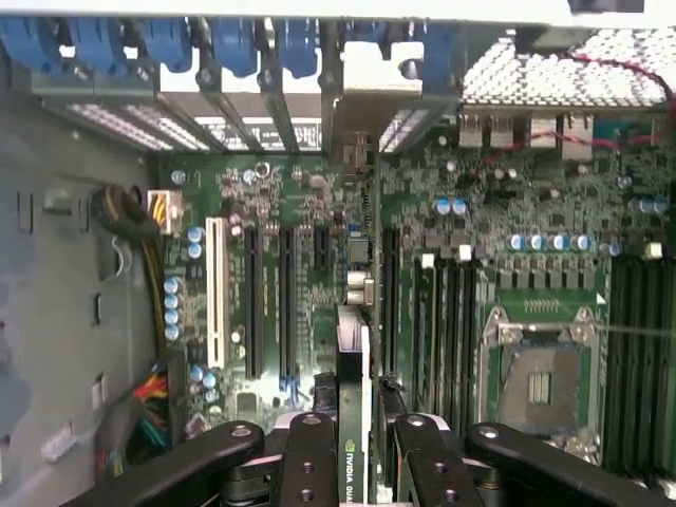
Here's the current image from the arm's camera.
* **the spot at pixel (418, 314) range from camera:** 254mm
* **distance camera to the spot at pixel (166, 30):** 121mm
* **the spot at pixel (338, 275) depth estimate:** 251mm
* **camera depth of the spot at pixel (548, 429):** 259mm
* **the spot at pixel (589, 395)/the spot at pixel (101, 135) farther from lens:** The spot at pixel (589, 395)
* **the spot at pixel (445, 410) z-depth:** 257mm
